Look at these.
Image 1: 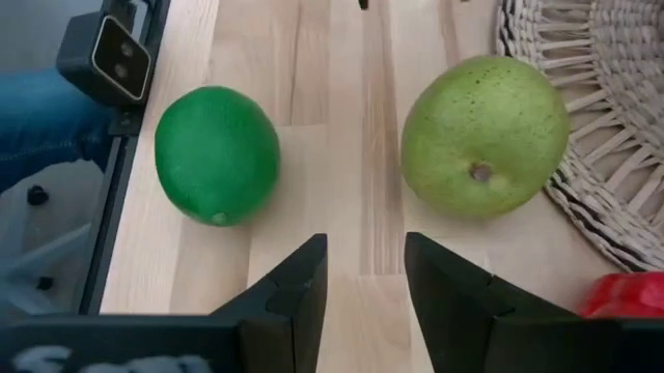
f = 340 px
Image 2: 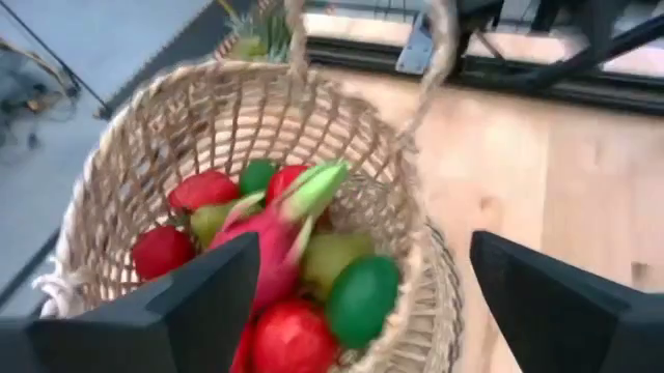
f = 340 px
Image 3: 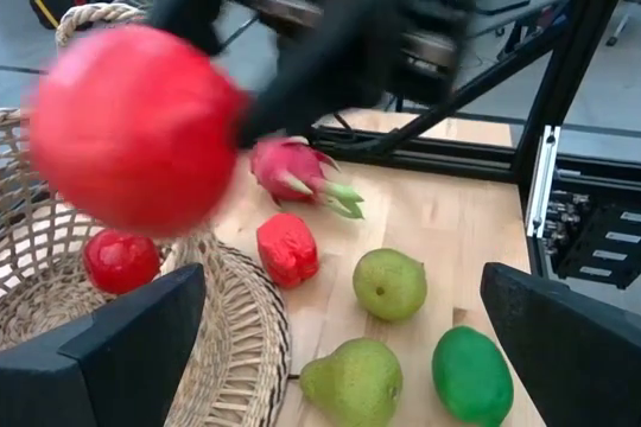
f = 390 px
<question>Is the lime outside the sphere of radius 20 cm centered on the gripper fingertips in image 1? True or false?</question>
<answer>False.</answer>
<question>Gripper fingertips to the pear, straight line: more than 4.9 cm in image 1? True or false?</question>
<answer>True.</answer>
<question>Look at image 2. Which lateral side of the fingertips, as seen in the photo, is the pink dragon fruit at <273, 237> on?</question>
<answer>Left.</answer>
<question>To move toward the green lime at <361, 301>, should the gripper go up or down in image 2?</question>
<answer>Down.</answer>
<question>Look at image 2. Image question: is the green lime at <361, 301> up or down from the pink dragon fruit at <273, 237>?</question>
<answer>Down.</answer>
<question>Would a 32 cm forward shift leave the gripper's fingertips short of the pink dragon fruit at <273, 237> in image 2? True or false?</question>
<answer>False.</answer>
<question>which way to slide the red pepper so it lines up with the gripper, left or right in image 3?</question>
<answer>Right.</answer>
